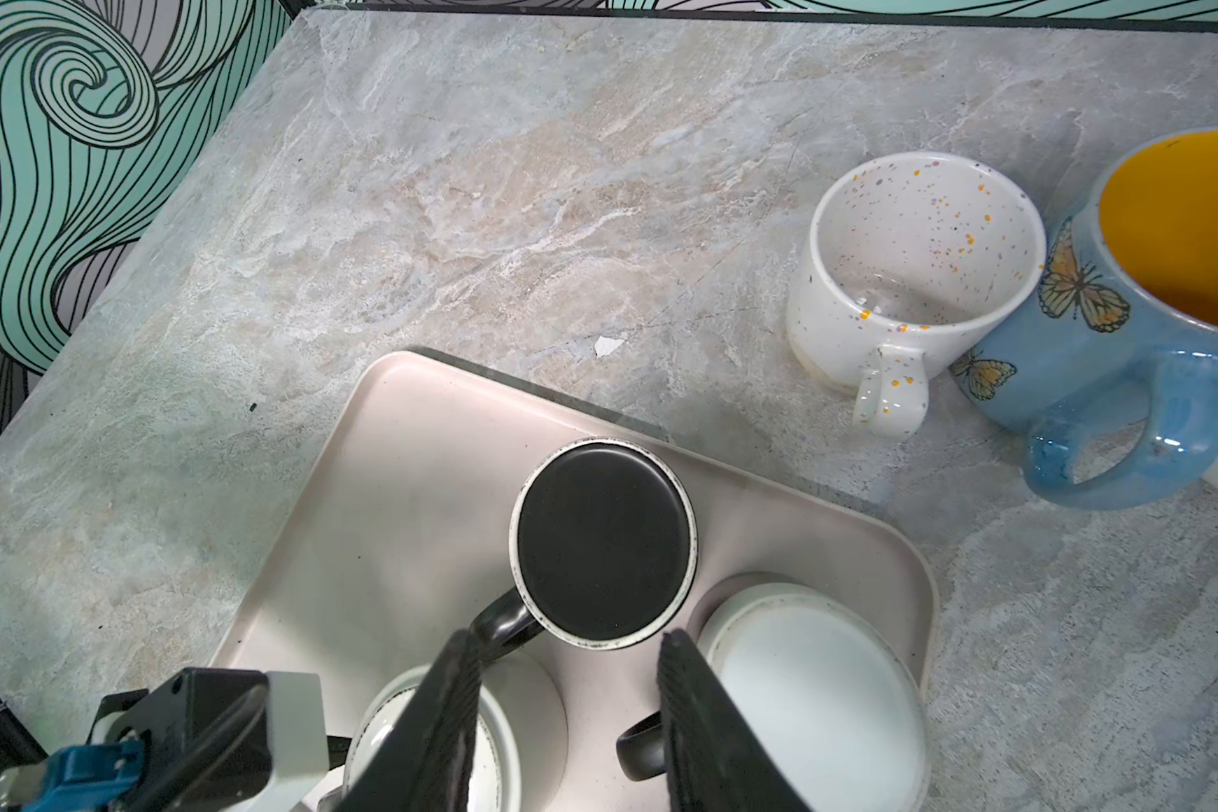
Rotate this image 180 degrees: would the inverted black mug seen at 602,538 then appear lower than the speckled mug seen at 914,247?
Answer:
No
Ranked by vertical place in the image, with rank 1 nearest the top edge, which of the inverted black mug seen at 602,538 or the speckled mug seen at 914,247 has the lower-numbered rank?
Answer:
The speckled mug
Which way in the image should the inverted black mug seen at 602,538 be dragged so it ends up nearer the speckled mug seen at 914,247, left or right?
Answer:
Right
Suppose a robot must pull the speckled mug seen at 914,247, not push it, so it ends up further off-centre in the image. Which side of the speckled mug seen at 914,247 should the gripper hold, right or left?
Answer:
Right
